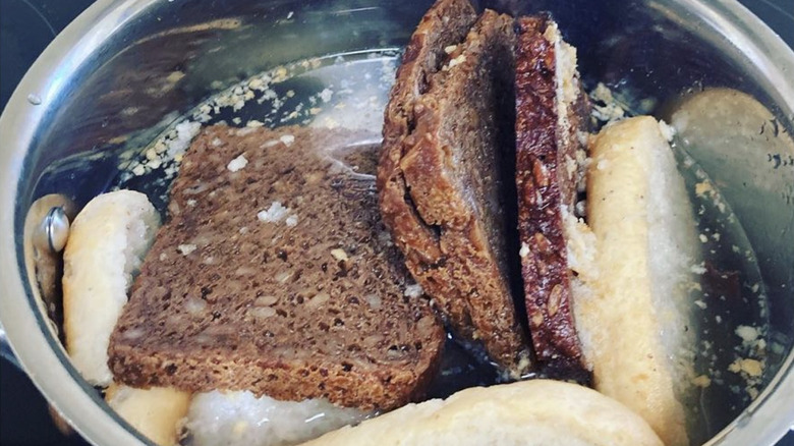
**How far off is the bread crust located at 458,190 from the soft white bread piece located at 102,274 in cm?**
11.5 cm.

